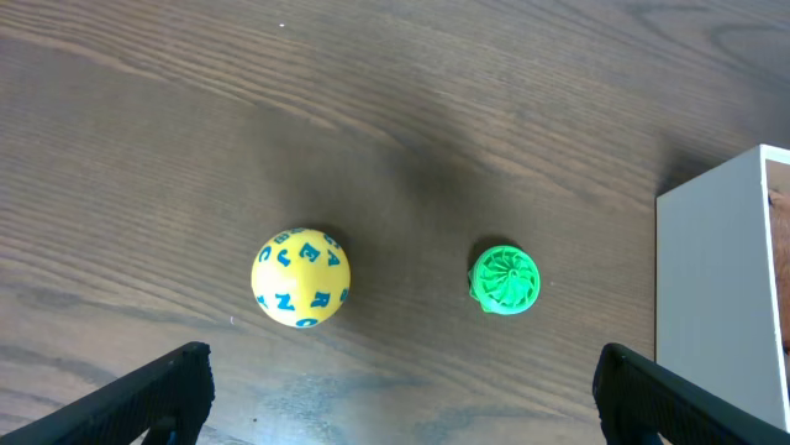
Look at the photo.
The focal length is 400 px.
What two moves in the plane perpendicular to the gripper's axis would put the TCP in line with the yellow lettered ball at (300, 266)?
It's 2.3 in left and 2.4 in down in the gripper's frame.
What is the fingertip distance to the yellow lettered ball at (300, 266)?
I'd put it at 6.5 in.
